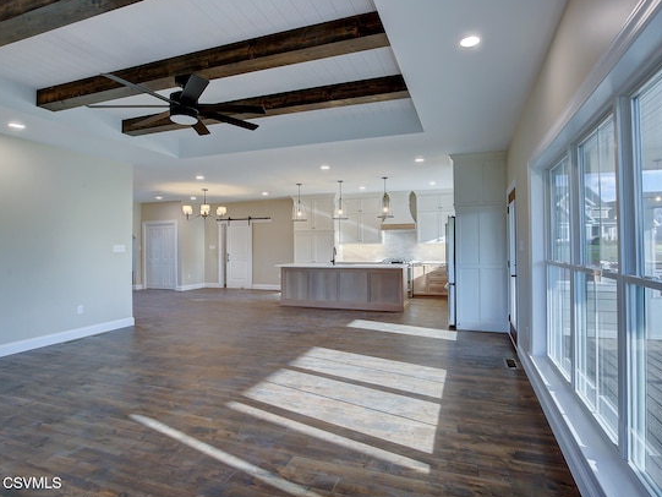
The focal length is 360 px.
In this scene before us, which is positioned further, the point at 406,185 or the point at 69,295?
the point at 406,185

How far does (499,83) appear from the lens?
9.77 ft

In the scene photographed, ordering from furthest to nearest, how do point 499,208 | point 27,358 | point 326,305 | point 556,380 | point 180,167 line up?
point 326,305 > point 180,167 > point 499,208 > point 27,358 > point 556,380

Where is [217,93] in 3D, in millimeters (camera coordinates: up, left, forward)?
(1700, 1241, 4016)

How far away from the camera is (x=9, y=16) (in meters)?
2.44

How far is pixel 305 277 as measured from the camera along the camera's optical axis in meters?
7.80

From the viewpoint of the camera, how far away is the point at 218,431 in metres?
2.52

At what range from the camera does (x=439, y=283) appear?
880 cm

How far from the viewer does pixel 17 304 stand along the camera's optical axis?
464 cm

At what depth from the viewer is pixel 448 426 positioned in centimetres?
250

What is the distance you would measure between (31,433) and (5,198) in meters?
3.26

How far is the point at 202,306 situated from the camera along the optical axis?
310 inches

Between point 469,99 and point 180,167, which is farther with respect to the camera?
point 180,167

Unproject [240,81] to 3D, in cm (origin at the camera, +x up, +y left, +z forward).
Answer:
(170, 91, 371)

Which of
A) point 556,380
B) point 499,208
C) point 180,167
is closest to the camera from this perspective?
point 556,380

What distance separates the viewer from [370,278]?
727 cm

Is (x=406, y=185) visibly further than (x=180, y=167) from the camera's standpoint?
Yes

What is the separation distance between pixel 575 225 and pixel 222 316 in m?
5.85

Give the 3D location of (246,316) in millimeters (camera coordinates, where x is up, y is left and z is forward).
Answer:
(-1247, 1538, 6739)

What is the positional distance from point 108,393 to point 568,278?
3915mm

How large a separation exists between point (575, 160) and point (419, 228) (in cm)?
657

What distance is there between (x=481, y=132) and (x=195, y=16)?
3258 millimetres

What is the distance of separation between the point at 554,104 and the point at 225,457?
10.0 feet
